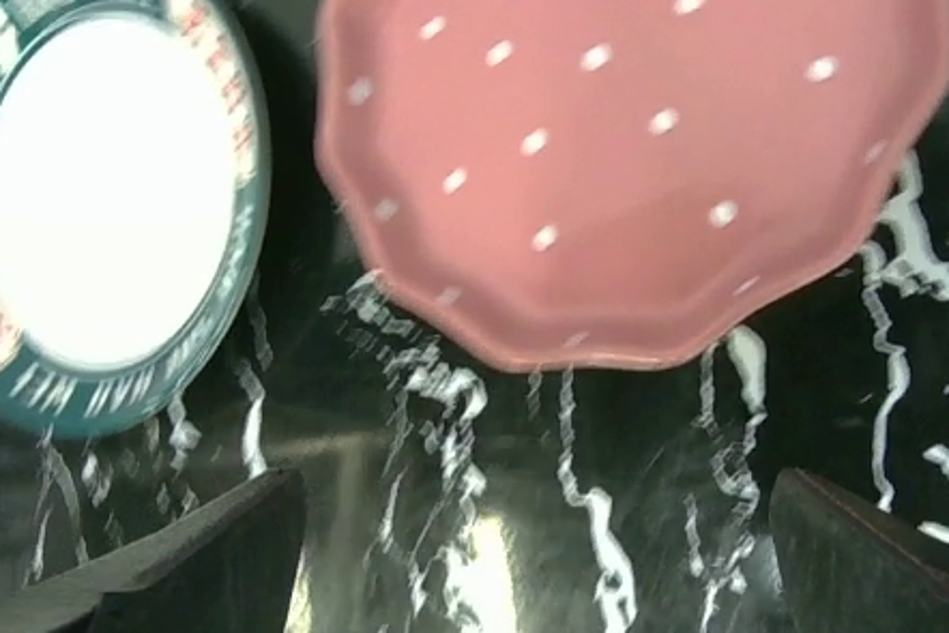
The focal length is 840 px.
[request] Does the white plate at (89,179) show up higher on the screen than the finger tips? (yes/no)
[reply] Yes.
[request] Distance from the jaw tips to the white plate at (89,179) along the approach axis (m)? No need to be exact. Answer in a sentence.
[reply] Measured along the approach axis, the fingertips are short of the white plate at (89,179) by 0.22 m.
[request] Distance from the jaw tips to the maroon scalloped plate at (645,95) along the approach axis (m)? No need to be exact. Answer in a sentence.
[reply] Measured along the approach axis, the fingertips are short of the maroon scalloped plate at (645,95) by 0.14 m.
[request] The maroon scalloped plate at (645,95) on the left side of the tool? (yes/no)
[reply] No
